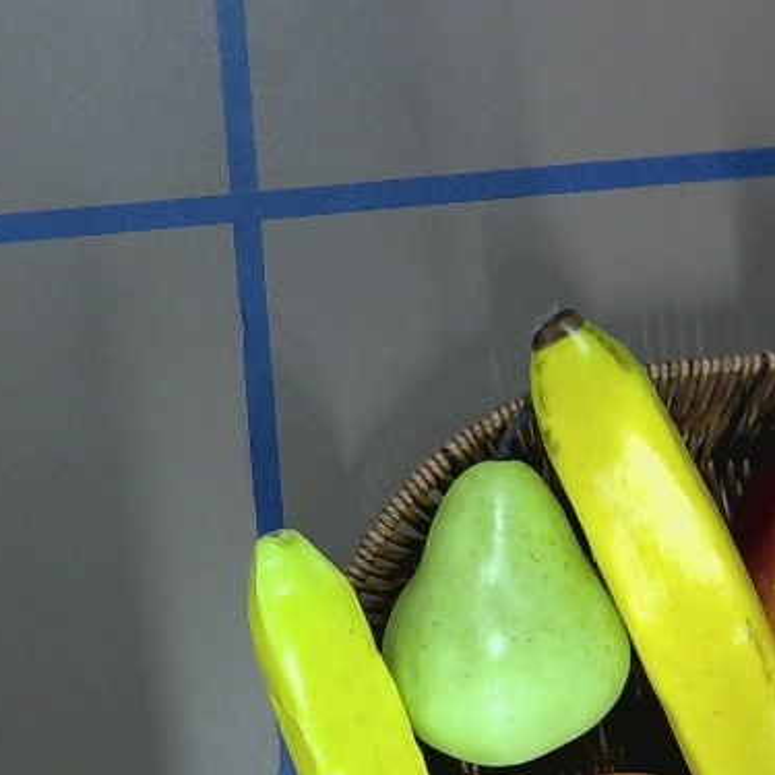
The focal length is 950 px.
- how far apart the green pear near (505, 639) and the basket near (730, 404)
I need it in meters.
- That's roughly 0.116 m.
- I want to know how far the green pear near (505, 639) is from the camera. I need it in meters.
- 0.273 m, roughly.
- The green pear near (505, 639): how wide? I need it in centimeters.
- 6.8 cm wide.
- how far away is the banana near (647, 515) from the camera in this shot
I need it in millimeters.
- 270 mm, roughly.
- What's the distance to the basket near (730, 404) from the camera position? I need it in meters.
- About 0.312 m.
